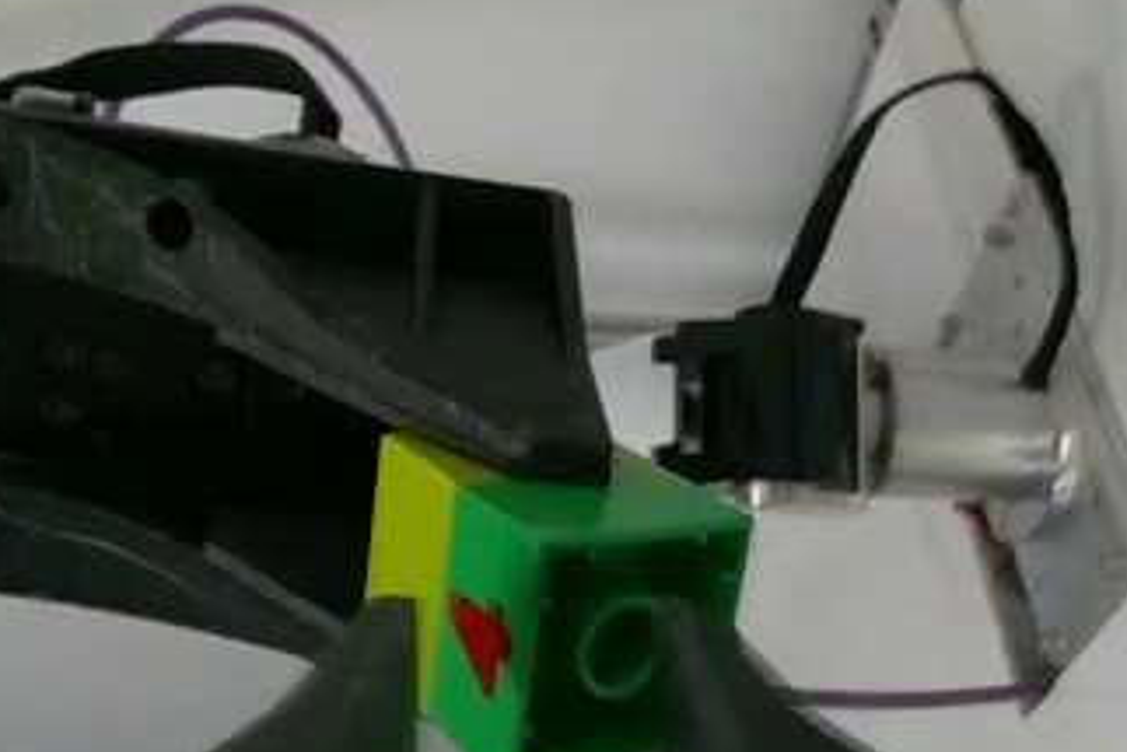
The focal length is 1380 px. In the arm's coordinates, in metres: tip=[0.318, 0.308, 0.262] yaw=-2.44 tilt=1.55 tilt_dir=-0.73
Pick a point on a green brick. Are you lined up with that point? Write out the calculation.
Green brick: pixel (558, 568)
Spot straight below the gripper: (538, 619)
Error right in the image ~ -0.001 m
Error up in the image ~ 0.008 m
Image right, in the arm's axes = (cos(yaw), sin(yaw)) = (cos(-2.44), sin(-2.44)) = (-0.764, -0.645)
Image up, in the arm's axes = (-sin(yaw), cos(yaw)) = (0.645, -0.764)
Move = error right * image right + error up * image up = -0.001 * (-0.764, -0.645) + 0.008 * (0.645, -0.764) = (0.006, -0.005) m
Target = tip + move = (0.318, 0.308) + (0.006, -0.005) = (0.324, 0.303) m
Distance to move = sqrt(0.006**2 + (-0.005)**2) = 0.008 m
Lined up (within 0.02 m)? 0.008 < 0.02, so yes
